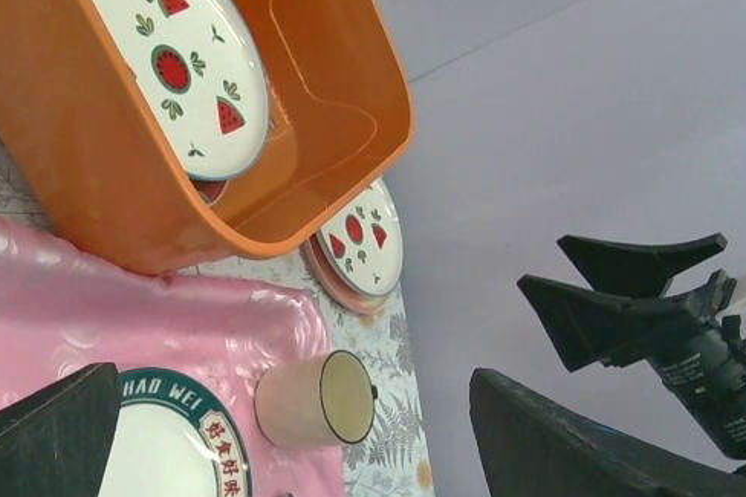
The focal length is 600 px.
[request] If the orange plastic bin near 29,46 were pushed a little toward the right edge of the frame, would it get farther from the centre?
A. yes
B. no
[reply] B
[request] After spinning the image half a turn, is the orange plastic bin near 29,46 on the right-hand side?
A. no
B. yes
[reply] B
